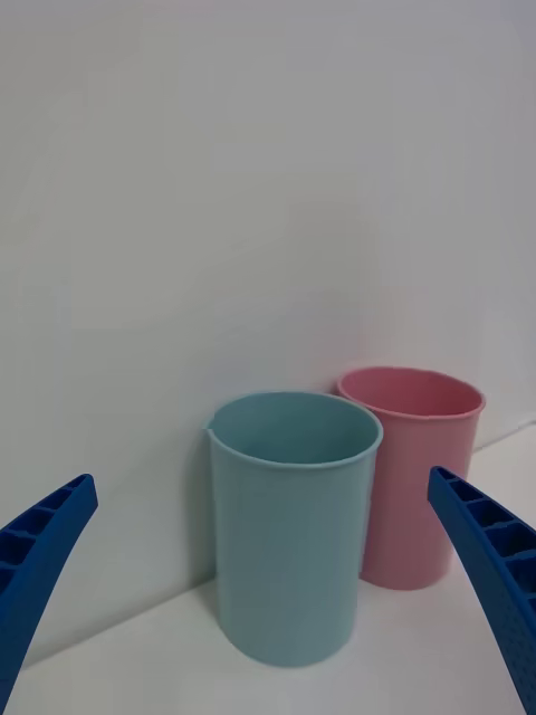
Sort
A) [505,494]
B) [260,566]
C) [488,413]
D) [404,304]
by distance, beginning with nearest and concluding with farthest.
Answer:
[260,566] → [404,304] → [505,494] → [488,413]

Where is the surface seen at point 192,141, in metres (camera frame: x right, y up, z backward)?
(-0.066, 0.196, -0.393)

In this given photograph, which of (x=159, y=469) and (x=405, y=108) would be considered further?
(x=405, y=108)

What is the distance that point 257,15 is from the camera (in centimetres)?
40.0

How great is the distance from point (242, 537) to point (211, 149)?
0.353m

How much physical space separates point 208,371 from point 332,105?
314 mm

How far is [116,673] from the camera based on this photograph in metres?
0.408

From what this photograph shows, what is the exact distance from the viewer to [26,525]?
4.73 inches

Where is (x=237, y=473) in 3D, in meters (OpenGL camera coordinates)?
(-0.024, -0.095, -0.367)

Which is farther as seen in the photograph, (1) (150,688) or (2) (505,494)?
(2) (505,494)

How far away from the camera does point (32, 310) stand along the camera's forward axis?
35.1cm

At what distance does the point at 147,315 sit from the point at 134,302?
0.057 ft

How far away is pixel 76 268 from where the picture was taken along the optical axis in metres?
0.362

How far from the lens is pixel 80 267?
1.195ft

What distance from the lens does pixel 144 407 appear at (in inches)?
16.71

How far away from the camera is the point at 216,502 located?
40.5cm

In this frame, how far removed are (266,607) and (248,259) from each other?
1.094ft

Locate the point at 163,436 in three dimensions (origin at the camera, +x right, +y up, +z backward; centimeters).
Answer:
(-10.4, -7.7, -44.2)

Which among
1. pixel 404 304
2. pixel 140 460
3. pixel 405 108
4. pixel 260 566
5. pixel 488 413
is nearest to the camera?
pixel 260 566

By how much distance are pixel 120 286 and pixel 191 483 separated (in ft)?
0.729

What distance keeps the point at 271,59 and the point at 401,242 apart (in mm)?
269

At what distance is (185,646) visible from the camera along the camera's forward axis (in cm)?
43.5

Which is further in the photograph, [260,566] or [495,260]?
[495,260]
